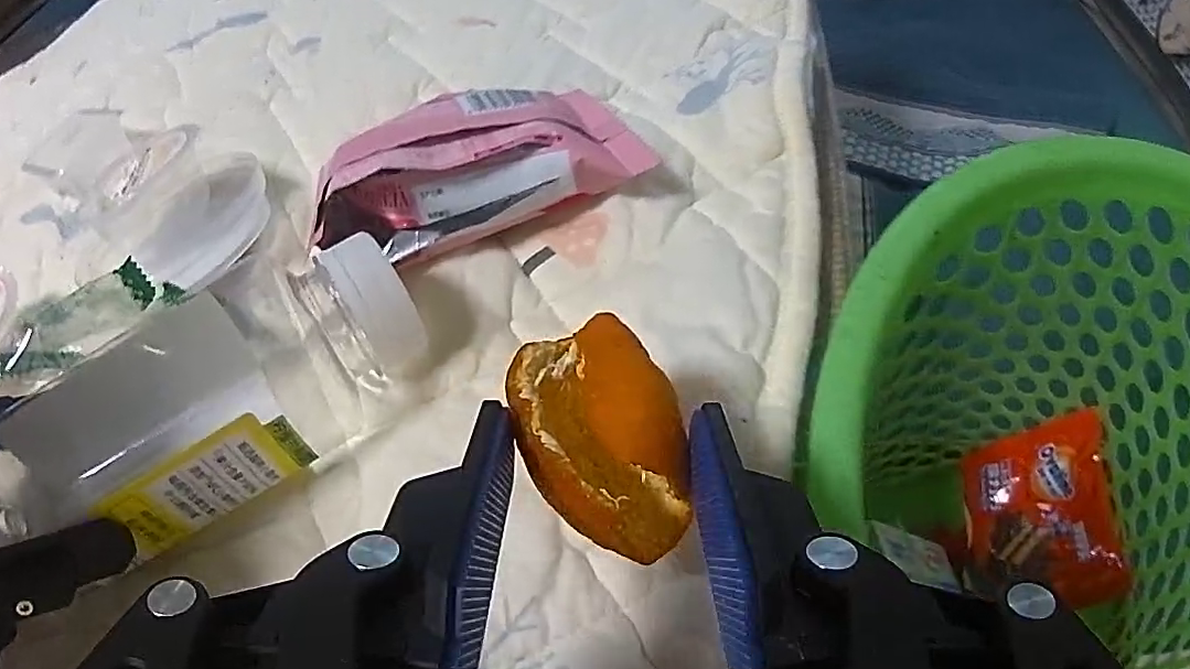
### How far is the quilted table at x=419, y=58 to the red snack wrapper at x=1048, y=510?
402 millimetres

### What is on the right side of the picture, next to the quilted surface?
A green plastic basket

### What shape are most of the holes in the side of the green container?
Round or oval

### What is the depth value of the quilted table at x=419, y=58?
334 millimetres

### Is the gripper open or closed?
Partly open

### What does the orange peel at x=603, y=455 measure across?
31 millimetres

